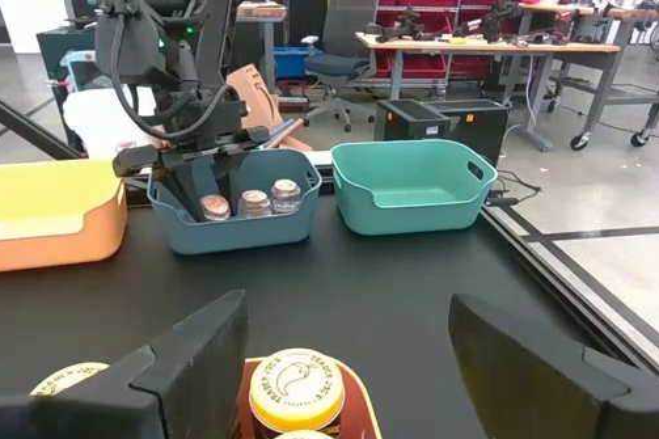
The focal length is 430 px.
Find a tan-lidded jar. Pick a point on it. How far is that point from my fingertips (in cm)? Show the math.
Where the fingertips would meet: pixel (351, 309), depth: about 10.9 cm
Tan-lidded jar: pixel (296, 395), depth: about 21.3 cm
Ahead = object depth - fingertip depth = 21.3 - 10.9 = 10.4 cm
Right of the fingertips: about -1.8 cm
Down from the fingertips: about 6.1 cm
Total distance = sqrt(ahead^2 + right^2 + down^2) = sqrt(10.4^2 + (-1.8)^2 + 6.1^2) = 12.2 cm
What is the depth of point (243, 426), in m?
0.241
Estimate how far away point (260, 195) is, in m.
0.517
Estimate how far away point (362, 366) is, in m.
0.372
